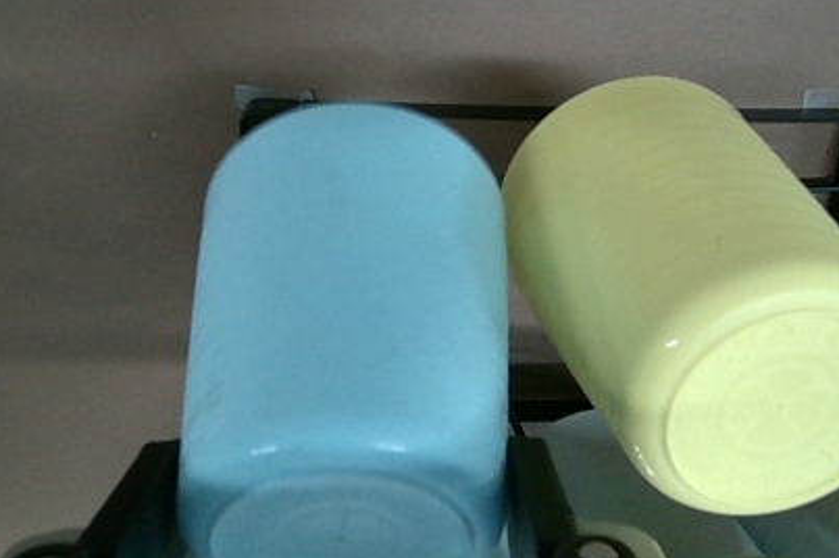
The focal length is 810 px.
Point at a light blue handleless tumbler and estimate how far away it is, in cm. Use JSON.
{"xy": [346, 394], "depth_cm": 12.9}
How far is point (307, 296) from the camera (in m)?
0.144
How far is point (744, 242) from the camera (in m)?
0.137
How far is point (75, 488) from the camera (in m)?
0.335
